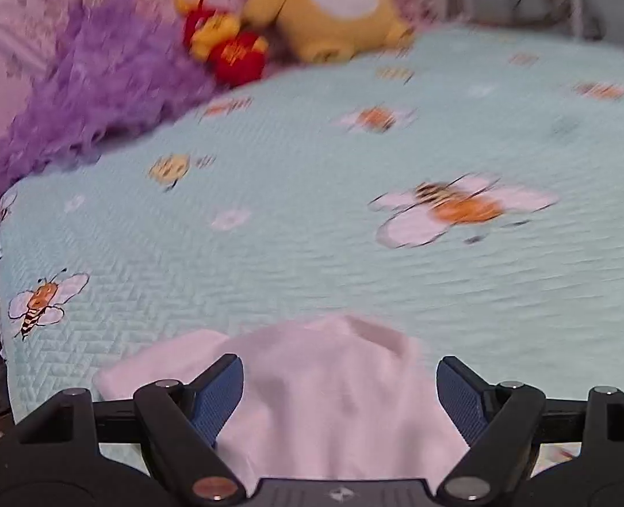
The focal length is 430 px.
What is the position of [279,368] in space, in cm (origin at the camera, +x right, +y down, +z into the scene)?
(-2.3, 8.1, 29.4)

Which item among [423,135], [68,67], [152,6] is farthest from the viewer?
[152,6]

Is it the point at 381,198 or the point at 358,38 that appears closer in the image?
the point at 381,198

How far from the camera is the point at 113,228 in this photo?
21.33 inches

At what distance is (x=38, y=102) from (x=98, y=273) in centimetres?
69.2

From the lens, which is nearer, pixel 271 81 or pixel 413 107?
pixel 413 107

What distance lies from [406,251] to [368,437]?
0.189m

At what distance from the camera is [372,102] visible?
0.753 meters

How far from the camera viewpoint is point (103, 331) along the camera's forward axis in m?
0.363

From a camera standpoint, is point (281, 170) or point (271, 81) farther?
point (271, 81)

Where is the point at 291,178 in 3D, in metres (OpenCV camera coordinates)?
(-0.027, -0.097, 0.550)

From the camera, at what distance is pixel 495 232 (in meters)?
0.374

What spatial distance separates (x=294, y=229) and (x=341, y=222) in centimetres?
5.0

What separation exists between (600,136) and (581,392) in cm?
45.8

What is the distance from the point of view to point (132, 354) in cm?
32.9

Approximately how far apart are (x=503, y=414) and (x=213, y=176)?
23.01 inches

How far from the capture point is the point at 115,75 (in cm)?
90.8

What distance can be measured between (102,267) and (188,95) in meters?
0.638

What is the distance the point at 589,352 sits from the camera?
0.242 meters

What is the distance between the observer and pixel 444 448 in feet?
0.707

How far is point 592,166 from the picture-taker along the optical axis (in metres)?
0.439

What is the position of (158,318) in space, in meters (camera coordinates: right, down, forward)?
(-0.140, 0.058, 0.370)

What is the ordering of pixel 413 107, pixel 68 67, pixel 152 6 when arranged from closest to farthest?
1. pixel 413 107
2. pixel 68 67
3. pixel 152 6
